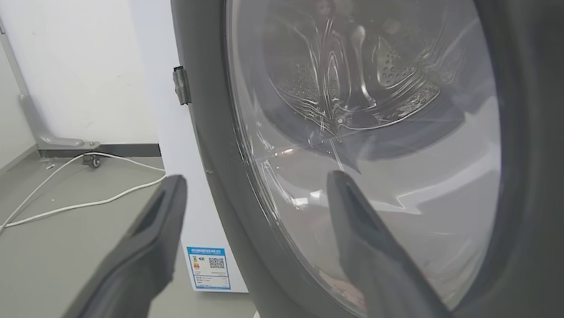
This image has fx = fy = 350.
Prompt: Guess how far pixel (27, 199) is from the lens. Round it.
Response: 102 centimetres.

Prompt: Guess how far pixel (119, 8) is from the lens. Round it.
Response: 95 centimetres.

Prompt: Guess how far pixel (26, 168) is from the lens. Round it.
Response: 114 centimetres.

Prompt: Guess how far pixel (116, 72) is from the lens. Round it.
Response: 106 centimetres.

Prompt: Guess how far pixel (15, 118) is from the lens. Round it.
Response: 108 centimetres.

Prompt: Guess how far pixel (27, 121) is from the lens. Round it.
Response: 114 centimetres.

